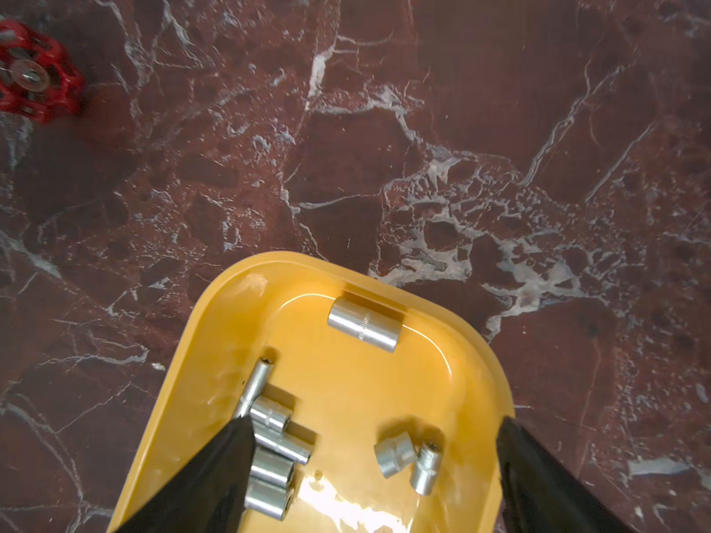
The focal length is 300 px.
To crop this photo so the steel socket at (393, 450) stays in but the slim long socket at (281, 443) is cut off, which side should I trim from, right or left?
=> Left
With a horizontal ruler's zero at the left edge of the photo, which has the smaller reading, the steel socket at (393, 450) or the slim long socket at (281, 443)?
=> The slim long socket
